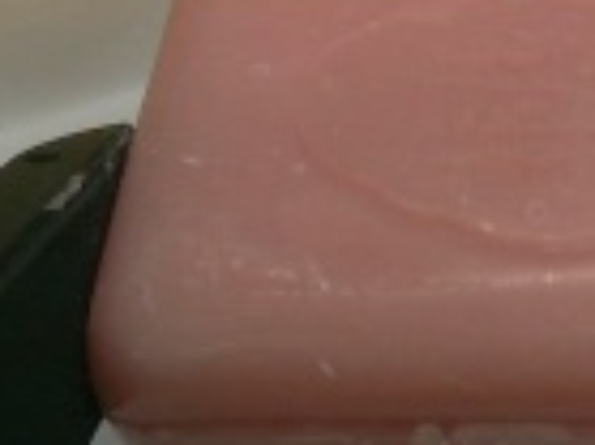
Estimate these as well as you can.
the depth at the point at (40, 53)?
168 mm.

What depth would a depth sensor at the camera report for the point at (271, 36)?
89 mm.

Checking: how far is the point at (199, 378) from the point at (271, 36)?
33 mm.

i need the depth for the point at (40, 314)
77 mm.

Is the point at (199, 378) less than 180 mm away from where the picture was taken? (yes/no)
Yes.

